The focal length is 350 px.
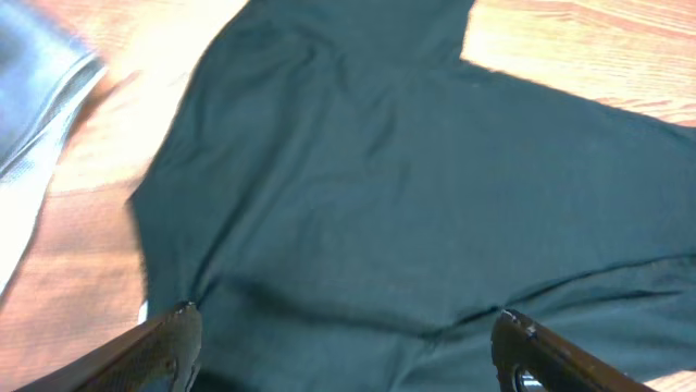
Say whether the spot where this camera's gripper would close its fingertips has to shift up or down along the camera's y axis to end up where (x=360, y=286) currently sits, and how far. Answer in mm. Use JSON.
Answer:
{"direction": "down", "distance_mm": 38}

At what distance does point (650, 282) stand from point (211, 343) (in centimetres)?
47.2

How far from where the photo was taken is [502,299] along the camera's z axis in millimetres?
332

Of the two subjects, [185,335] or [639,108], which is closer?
[185,335]

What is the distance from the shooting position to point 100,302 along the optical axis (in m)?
0.224

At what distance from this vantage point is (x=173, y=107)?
0.244 m

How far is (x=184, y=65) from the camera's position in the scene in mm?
247

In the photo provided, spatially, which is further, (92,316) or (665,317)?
(665,317)

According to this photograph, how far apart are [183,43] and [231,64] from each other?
34 millimetres

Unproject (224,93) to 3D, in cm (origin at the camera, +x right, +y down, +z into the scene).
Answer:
(-9.1, -7.5, 25.5)

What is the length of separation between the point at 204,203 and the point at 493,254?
0.837ft

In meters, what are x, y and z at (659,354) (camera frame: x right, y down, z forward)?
(0.358, 0.181, 0.404)

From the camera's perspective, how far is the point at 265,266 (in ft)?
0.854

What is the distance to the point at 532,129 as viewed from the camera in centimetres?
35.3

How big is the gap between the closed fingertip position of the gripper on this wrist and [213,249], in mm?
181

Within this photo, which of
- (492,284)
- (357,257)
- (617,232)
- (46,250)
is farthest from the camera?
(617,232)

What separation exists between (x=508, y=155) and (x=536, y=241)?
0.090 m

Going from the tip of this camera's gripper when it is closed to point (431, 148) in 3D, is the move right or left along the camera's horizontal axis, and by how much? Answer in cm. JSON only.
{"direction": "right", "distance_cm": 7.3}

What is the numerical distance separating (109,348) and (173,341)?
1.7 centimetres

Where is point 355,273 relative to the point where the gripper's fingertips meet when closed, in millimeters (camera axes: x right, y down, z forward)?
(5, 28, 188)

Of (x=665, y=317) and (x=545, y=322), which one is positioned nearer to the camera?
(x=545, y=322)

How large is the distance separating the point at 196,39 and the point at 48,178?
0.429 ft

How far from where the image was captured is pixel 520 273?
34.0 centimetres

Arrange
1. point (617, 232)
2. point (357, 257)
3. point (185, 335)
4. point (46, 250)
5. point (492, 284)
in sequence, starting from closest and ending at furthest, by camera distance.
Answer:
point (185, 335), point (46, 250), point (357, 257), point (492, 284), point (617, 232)

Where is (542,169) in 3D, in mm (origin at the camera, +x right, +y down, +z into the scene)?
(195, -28, 355)

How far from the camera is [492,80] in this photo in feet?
1.109

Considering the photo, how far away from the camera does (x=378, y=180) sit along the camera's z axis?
0.964 ft
